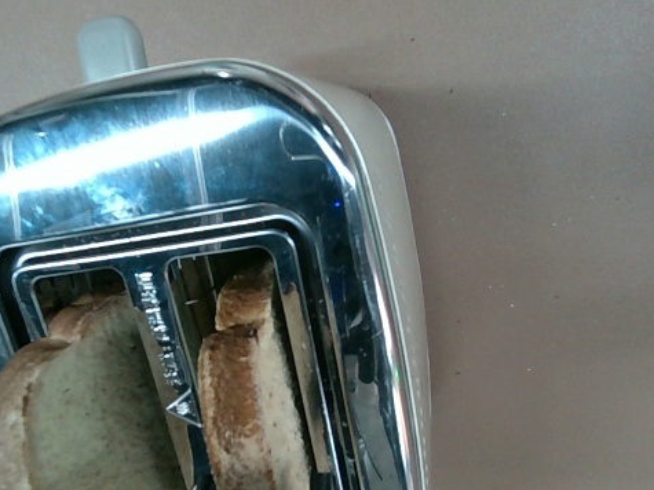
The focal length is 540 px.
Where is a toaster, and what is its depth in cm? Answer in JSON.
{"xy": [139, 183], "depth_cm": 15.9}
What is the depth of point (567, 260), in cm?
31.6
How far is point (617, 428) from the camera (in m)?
0.344
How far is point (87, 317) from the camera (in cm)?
18.0
